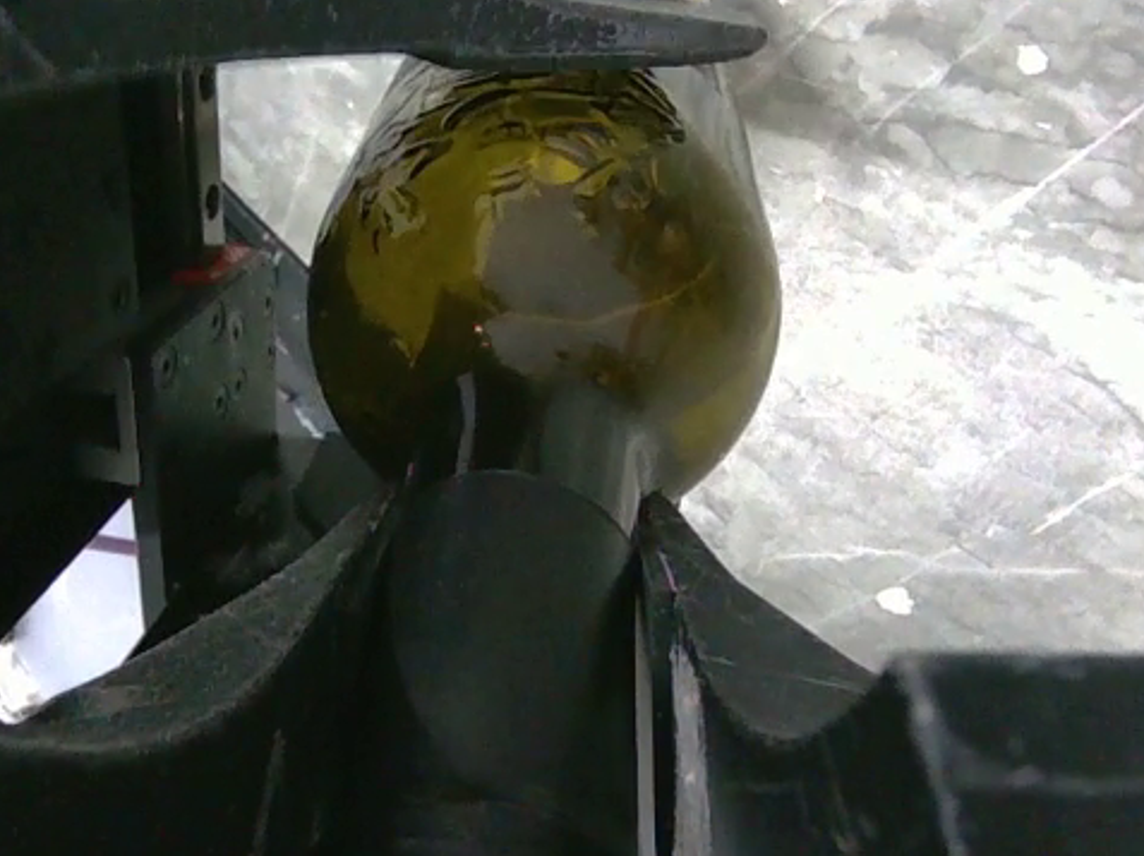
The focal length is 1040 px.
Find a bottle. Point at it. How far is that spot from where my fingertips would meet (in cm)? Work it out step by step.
Where the fingertips would meet: pixel (527, 512), depth ≈ 14.9 cm
Bottle: pixel (545, 291), depth ≈ 13.9 cm
Ahead = object depth − fingertip depth = 13.9 − 14.9 = -1.0 cm
Right of the fingertips ≈ 0.3 cm
Down from the fingertips ≈ -3.1 cm
Distance = √(ahead² + right² + down²) = √((-1.0)² + 0.3² + (-3.1)²) = 3.3 cm
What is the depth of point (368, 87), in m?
0.433
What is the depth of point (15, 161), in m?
0.111
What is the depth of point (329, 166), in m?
0.458
